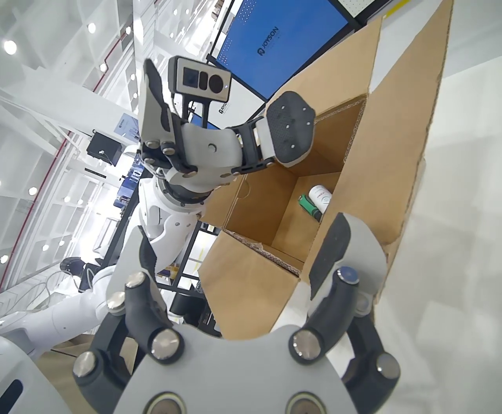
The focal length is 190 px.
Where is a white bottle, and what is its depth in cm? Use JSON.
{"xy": [319, 196], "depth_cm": 39.1}
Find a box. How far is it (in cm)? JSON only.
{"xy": [284, 245], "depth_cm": 49.8}
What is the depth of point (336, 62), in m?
0.28
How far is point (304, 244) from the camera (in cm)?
44.0
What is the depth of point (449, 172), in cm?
25.4
